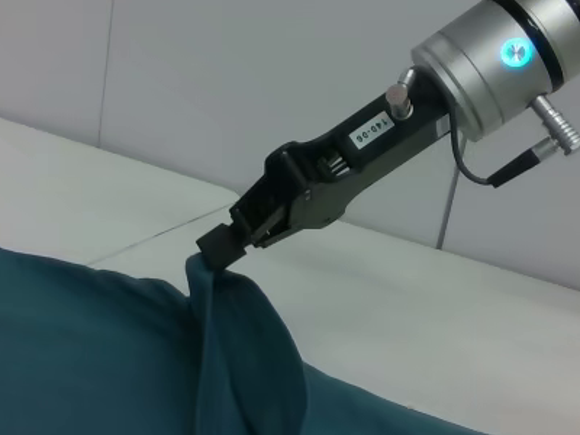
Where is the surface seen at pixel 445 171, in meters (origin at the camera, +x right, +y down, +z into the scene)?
(0.141, -0.042, 0.819)

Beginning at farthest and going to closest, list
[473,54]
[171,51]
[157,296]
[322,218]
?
1. [171,51]
2. [157,296]
3. [322,218]
4. [473,54]

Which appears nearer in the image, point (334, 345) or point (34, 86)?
point (334, 345)

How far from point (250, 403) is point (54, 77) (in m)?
0.605

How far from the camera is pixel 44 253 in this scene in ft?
2.091

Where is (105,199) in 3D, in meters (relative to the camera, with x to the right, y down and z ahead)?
(-0.167, -0.016, 0.787)

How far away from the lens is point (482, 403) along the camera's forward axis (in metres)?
0.552

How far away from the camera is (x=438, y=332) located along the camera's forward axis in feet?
2.114

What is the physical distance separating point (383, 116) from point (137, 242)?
297 mm

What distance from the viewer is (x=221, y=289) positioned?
0.523 m

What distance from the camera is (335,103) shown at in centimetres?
84.5

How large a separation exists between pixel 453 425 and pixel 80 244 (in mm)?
319

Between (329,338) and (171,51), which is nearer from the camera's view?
(329,338)

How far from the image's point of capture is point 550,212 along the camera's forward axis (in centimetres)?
79.3

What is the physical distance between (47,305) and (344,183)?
0.207 m

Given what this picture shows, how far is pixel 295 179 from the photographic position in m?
0.472

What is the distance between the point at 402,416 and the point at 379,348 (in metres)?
0.109

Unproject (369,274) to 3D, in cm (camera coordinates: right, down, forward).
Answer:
(6.4, 4.7, 73.2)

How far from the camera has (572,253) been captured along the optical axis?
79.3 centimetres

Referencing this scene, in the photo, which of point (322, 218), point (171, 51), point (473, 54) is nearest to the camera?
point (473, 54)

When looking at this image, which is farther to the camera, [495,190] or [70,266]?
[495,190]

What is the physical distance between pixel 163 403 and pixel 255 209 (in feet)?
0.387

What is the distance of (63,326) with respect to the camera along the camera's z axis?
522 millimetres
